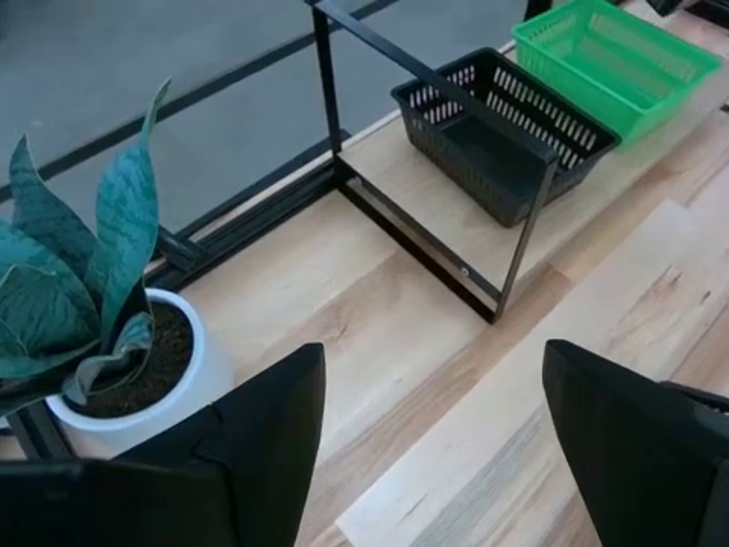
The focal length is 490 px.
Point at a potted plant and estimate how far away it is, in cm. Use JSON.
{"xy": [31, 312], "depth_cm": 21.5}
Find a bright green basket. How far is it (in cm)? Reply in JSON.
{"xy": [615, 63], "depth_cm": 49.1}
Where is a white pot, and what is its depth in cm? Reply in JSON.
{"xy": [207, 379], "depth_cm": 31.9}
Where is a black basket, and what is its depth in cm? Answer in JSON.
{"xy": [564, 126], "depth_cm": 40.7}
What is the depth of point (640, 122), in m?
0.393
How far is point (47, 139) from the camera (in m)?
1.761
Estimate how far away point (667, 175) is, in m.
0.495
